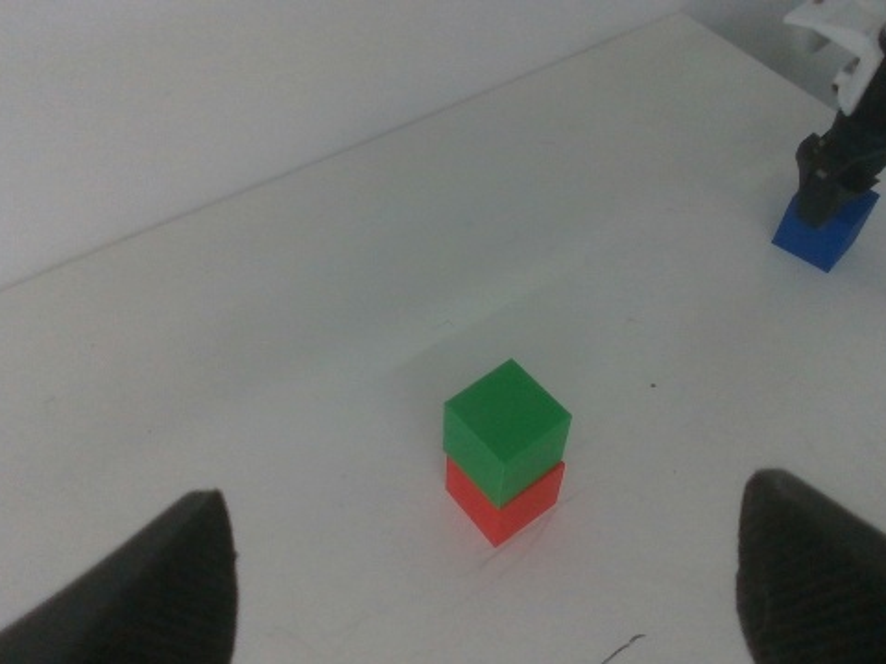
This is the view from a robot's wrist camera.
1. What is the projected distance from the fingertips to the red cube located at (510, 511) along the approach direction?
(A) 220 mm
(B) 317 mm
(B) 317 mm
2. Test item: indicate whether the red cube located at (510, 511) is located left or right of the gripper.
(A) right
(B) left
(A) right
